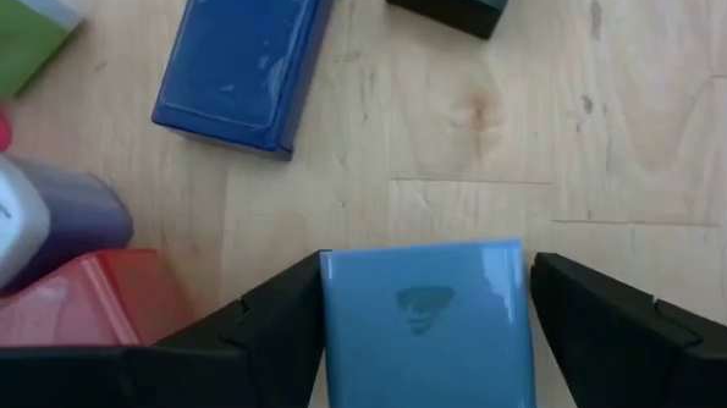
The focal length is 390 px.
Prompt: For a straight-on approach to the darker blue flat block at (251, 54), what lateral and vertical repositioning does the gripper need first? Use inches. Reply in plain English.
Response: Depth aside, aligning with the darker blue flat block at (251, 54) needs a move of 1.8 inches to the left and 2.2 inches up.

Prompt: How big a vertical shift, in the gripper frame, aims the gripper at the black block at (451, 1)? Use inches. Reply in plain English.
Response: Aligning the fingers with the black block at (451, 1), as seen in the wrist camera, takes a vertical move of 2.7 inches up.

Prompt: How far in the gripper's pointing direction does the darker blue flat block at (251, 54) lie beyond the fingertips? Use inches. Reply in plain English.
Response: In the gripper's forward direction, the gap from the tips to the darker blue flat block at (251, 54) measures 0.4 inches.

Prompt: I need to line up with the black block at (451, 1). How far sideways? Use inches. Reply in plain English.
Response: The left/right gap between the gripper fingers and the black block at (451, 1) measures 0.2 inches to the right.

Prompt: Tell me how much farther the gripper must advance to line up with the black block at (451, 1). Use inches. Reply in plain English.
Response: Along where the gripper points, the separation between its tips and the black block at (451, 1) is 0.9 inches.

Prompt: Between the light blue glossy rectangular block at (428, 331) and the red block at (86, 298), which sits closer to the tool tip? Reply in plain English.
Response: Measured against the light blue glossy rectangular block at (428, 331) and the red block at (86, 298), the gripper tips sit closer to the light blue glossy rectangular block.

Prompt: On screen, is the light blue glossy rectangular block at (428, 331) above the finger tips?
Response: No.

